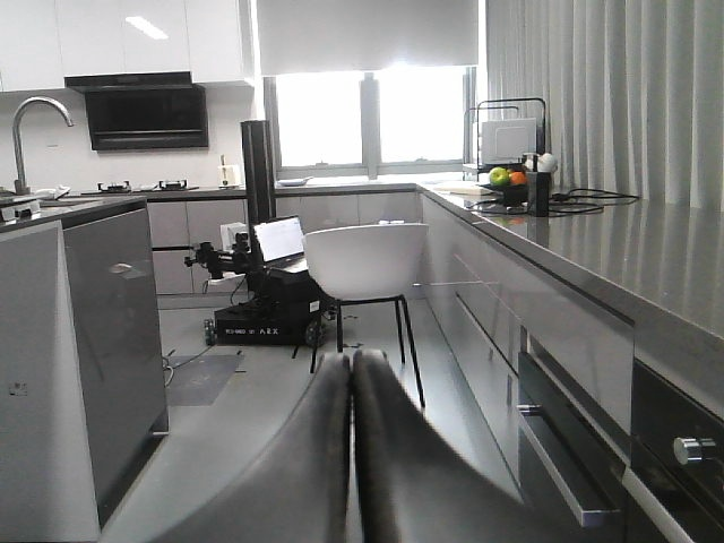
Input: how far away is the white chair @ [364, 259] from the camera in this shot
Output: Roughly 7.7ft.
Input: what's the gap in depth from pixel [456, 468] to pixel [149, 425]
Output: Approximately 6.4ft.
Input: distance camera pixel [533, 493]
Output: Looks like 4.8ft.
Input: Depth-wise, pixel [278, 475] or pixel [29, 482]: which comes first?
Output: It looks like pixel [278, 475] is nearer.
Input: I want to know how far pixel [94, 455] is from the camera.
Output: Pixel [94, 455] sits about 5.3ft away.
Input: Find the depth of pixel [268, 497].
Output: Close to 0.2ft.
